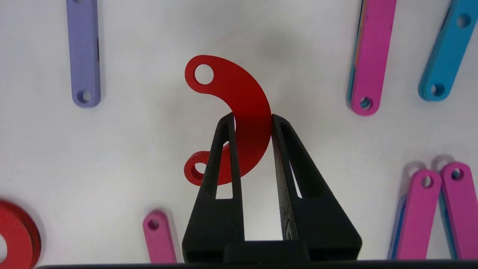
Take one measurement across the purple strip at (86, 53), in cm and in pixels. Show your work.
Physical size ≈ 2.1 cm
Endpoints: (69, 54), (98, 53)
Size in the image = √((98 - 69)² + (54 - 53)²) = 29 px
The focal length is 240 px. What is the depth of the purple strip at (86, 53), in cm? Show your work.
Depth = focal length × physical size / size in the image = 240 × 2.1 / 29 = 17.4 cm
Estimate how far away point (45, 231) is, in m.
0.195
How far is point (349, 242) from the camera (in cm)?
6.5
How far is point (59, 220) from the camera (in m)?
0.194
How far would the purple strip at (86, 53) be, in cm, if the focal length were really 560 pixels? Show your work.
Depth = focal length × physical size / size in the image = 560 × 2.1 / 29 = 40.6 cm
